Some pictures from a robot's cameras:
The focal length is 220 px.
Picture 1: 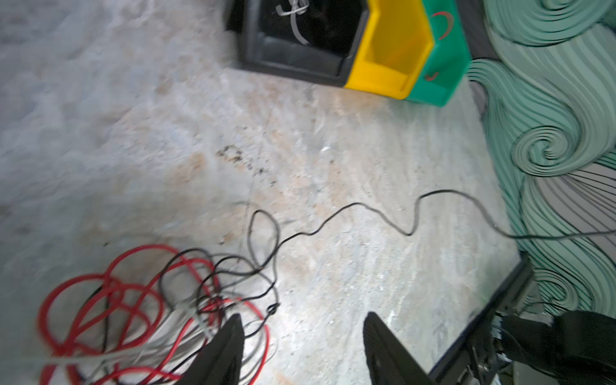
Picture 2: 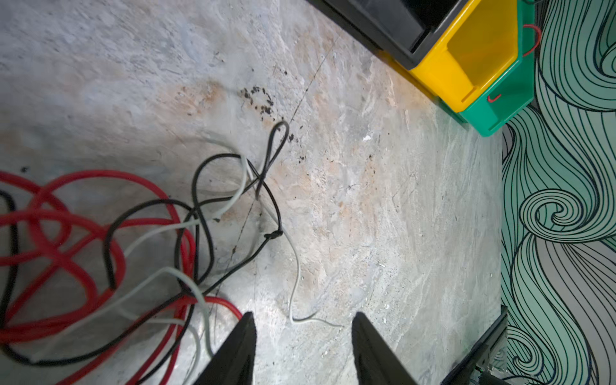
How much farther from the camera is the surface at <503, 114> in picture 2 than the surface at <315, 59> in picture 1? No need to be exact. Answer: 11 cm
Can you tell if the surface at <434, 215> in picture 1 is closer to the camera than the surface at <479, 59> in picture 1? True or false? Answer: True
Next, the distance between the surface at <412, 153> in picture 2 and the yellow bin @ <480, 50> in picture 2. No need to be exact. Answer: 13 cm
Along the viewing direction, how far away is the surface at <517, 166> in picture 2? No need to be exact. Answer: 55 cm
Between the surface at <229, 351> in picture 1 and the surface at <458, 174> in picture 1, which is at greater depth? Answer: The surface at <458, 174> in picture 1
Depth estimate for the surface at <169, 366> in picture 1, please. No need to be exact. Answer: 14 cm
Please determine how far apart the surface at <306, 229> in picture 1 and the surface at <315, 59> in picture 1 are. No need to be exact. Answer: 16 cm
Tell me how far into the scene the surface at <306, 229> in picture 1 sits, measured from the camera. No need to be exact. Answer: 22 cm
